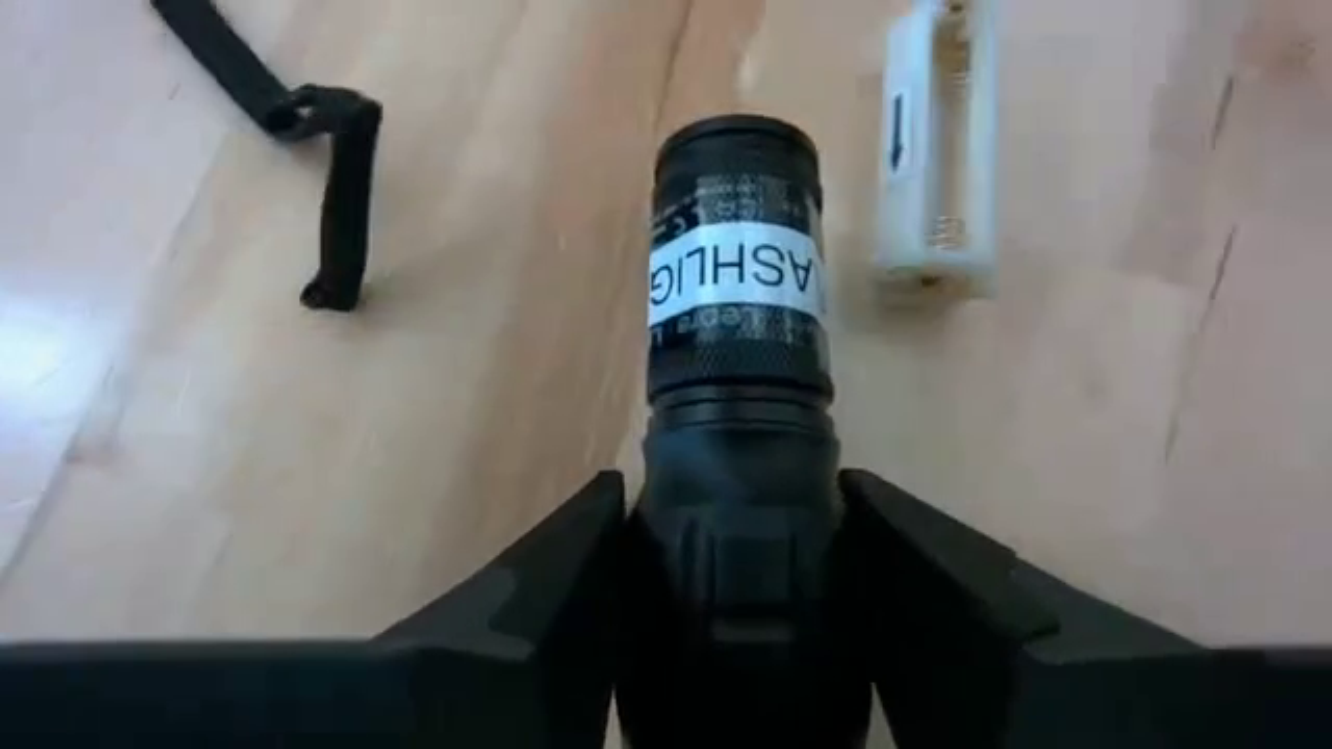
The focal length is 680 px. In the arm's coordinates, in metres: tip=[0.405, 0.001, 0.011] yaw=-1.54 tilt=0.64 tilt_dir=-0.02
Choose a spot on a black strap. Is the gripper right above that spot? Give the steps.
Black strap: pixel (350, 184)
Where the gripper would land: (734, 498)
Error right in the picture ≈ -0.067 m
Error up in the picture ≈ 0.056 m
Picture right, in the arm's axes = (cos(yaw), sin(yaw)) = (cos(-1.54), sin(-1.54)) = (0.031, -1.000)
Picture up, in the arm's axes = (-sin(yaw), cos(yaw)) = (1.000, 0.031)
Move = error right × picture right + error up × picture up = -0.067 × (0.031, -1.000) + 0.056 × (1.000, 0.031) = (0.054, 0.069) m
Target = tip + move = (0.405, 0.001) + (0.054, 0.069) = (0.459, 0.070) m
Length of the move = √(0.054² + 0.069²) = 0.088 m
Lined up (within 0.02 m)? 0.088 ≥ 0.02, so no
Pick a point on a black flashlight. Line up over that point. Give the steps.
Black flashlight: pixel (735, 313)
Where the gripper would land: (734, 498)
Error right in the picture ≈ -0.002 m
Error up in the picture ≈ 0.019 m
Picture right, in the arm's axes = (cos(yaw), sin(yaw)) = (cos(-1.54), sin(-1.54)) = (0.031, -1.000)
Picture up, in the arm's axes = (-sin(yaw), cos(yaw)) = (1.000, 0.031)
Move = error right × picture right + error up × picture up = -0.002 × (0.031, -1.000) + 0.019 × (1.000, 0.031) = (0.019, 0.003) m
Target = tip + move = (0.405, 0.001) + (0.019, 0.003) = (0.424, 0.004) m
Length of the move = √(0.019² + 0.003²) = 0.019 m
Already lined up (within 0.02 m)? 0.019 < 0.02, so yes
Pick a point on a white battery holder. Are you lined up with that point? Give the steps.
White battery holder: pixel (931, 146)
Where the gripper would land: (734, 498)
Error right in the picture ≈ 0.039 m
Error up in the picture ≈ 0.064 m
Picture right, in the arm's axes = (cos(yaw), sin(yaw)) = (cos(-1.54), sin(-1.54)) = (0.031, -1.000)
Picture up, in the arm's axes = (-sin(yaw), cos(yaw)) = (1.000, 0.031)
Move = error right × picture right + error up × picture up = 0.039 × (0.031, -1.000) + 0.064 × (1.000, 0.031) = (0.065, -0.037) m
Target = tip + move = (0.405, 0.001) + (0.065, -0.037) = (0.470, -0.036) m
Length of the move = √(0.065² + (-0.037)²) = 0.075 m
Lined up (within 0.02 m)? 0.075 ≥ 0.02, so no
